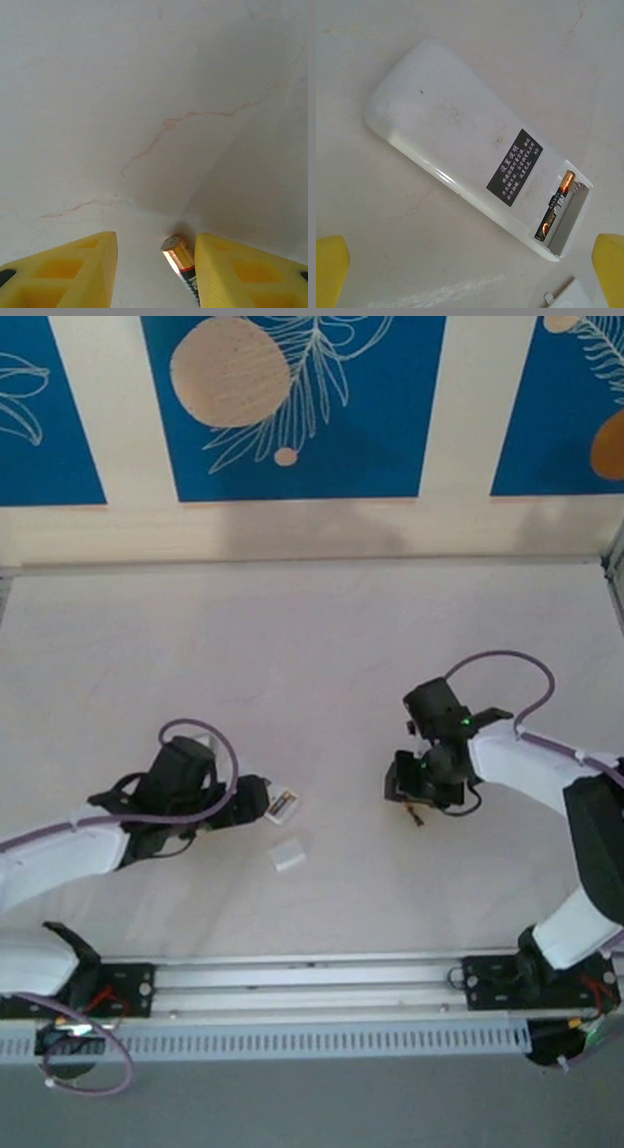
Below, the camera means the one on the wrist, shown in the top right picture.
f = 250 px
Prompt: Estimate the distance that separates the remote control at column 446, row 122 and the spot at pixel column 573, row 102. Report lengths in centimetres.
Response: Around 10.4 cm

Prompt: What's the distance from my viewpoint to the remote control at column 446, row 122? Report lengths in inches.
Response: Around 4.4 in

